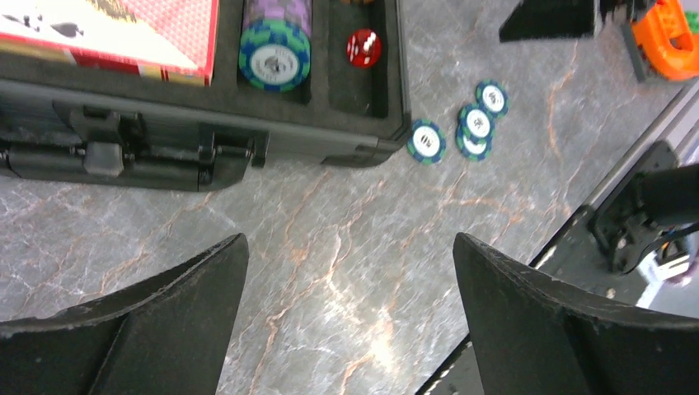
- Tell me the gap between the fingertips and the teal chip at (x=428, y=141). In mm, please. Digits only.
= 183
- Left or right of the claw is the black case at (x=100, y=127)?
= left
- Is the red die at (x=363, y=43) less than 110 mm from the gripper's fingertips?
= no
- How far forward must the end effector still travel before its fingertips come level with the black case at (x=100, y=127), in mm? Digits only.
= 47
